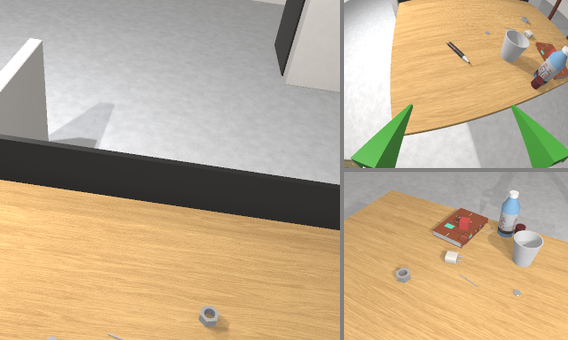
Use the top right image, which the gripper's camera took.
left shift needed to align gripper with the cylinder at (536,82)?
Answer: no
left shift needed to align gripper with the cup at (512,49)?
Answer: no
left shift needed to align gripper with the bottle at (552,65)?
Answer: no
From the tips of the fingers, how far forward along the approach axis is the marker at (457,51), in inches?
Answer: approx. 11.3 inches
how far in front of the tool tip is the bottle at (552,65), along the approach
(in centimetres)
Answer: approx. 17.3 centimetres
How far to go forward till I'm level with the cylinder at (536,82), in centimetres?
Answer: approx. 19.2 centimetres
